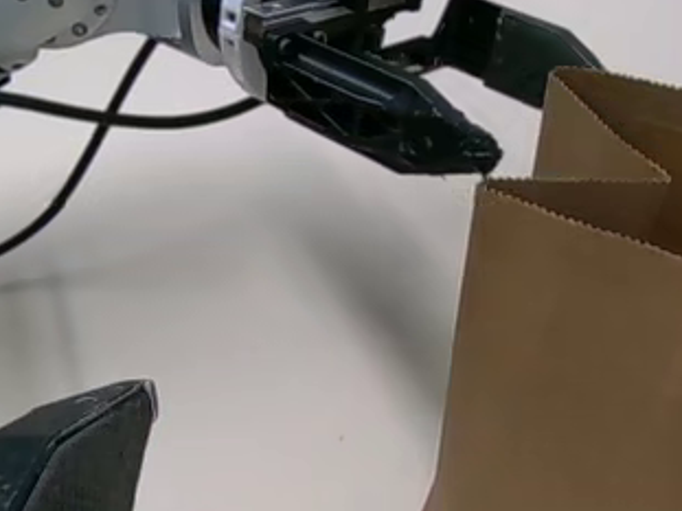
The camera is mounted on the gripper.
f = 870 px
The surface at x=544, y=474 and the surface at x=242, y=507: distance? 12.8 centimetres.
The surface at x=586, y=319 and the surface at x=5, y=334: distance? 27.4 centimetres.
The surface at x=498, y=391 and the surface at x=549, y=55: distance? 14.2 centimetres.
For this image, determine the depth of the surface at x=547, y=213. 18.9 centimetres.
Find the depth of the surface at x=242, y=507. 31.6 centimetres.
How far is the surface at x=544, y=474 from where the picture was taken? 23.3 centimetres.
